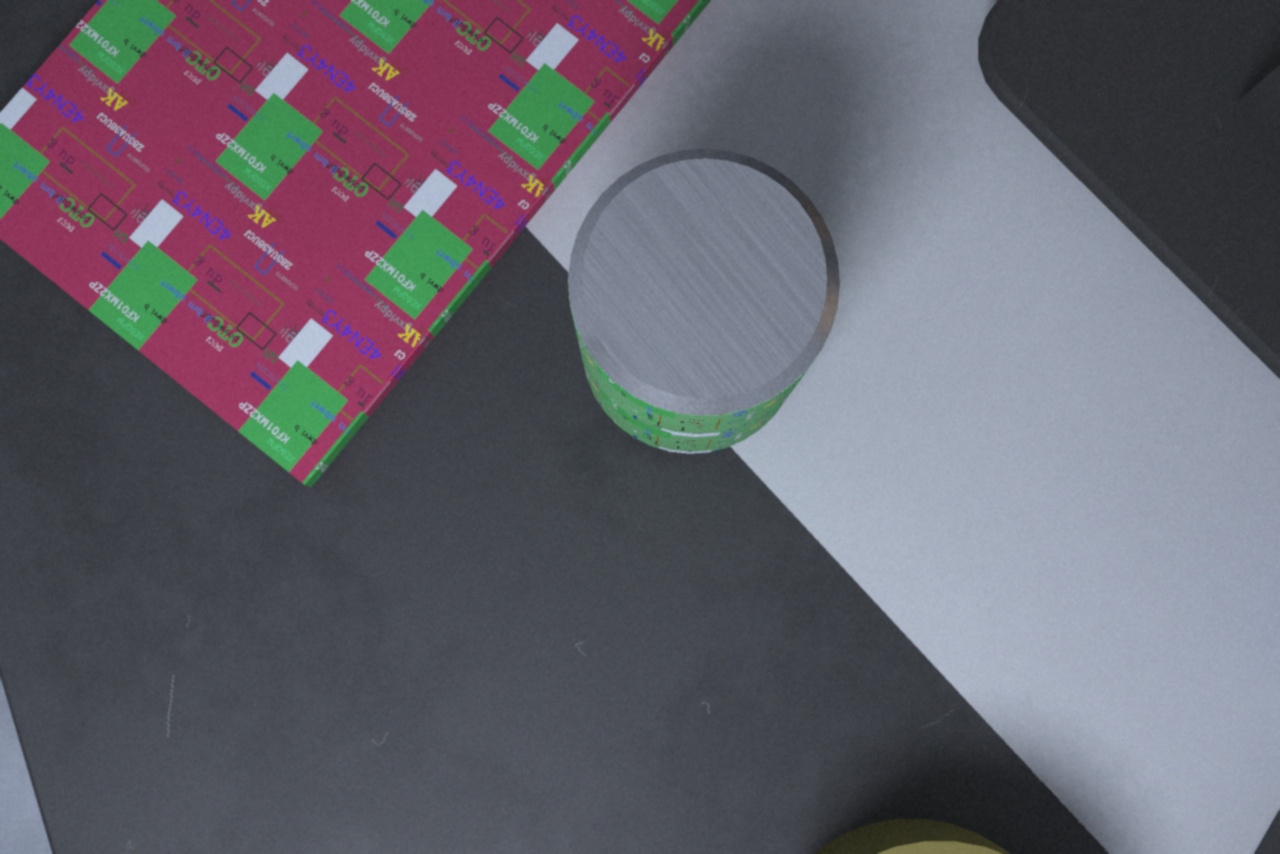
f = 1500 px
The range from the camera to pixel column 728, row 456 is 0.512 m.
The can @ column 700, row 297 sits 0.404 m from the camera.
In camera coordinates, pixel column 1215, row 138 has a depth of 0.513 m.
